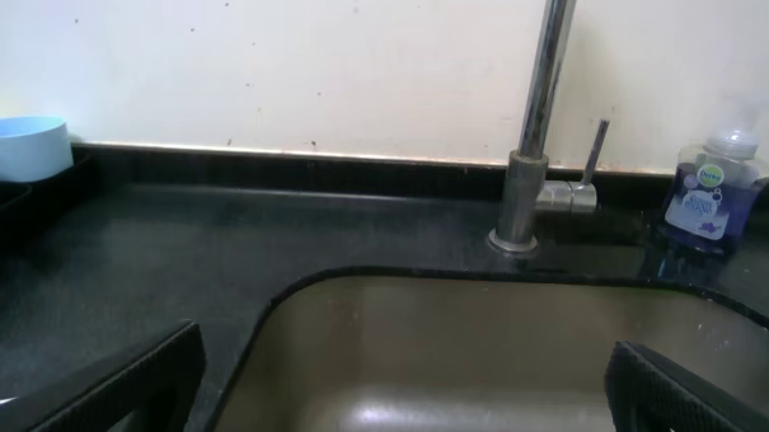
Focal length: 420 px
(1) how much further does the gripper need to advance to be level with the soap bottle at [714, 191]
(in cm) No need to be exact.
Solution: 28 centimetres.
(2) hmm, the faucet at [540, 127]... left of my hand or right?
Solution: Right.
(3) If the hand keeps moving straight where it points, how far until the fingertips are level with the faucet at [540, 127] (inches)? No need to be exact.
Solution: 10 inches.
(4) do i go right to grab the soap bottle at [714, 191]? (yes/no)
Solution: Yes.
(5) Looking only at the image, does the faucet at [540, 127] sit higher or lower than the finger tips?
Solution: Higher.
